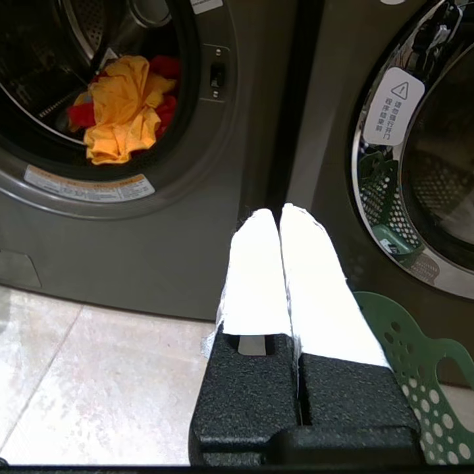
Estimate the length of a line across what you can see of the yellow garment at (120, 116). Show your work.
Physical size ~ 20.1 cm
Edges: (105, 162), (142, 56)
Size in pixels = sqrt((142 - 105)**2 + (162 - 56)**2) = 112 px
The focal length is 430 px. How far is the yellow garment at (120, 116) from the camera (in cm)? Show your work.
Depth = focal length * physical size / size in pixels = 430 * 20.1 / 112 = 77.2 cm
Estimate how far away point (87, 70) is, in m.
1.128
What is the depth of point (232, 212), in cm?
73.8
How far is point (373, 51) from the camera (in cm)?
49.7
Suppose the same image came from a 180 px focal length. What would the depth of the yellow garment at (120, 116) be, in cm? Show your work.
Depth = focal length * physical size / size in pixels = 180 * 20.1 / 112 = 32.3 cm
